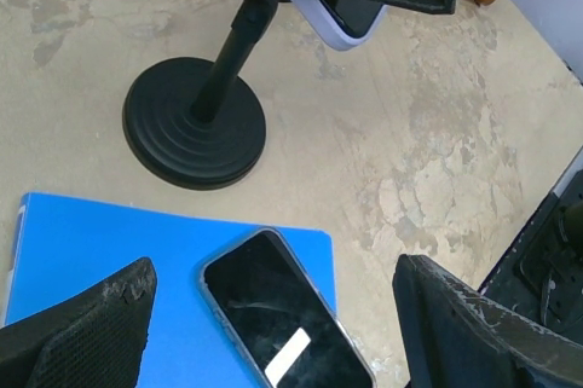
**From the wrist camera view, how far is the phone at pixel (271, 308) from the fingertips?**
about 23.4 cm

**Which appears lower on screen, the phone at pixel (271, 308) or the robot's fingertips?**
the phone at pixel (271, 308)

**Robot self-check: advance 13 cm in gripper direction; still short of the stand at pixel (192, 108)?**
yep

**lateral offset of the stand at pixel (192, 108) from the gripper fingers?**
left: 8.4 cm

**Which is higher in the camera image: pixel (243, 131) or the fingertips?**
pixel (243, 131)

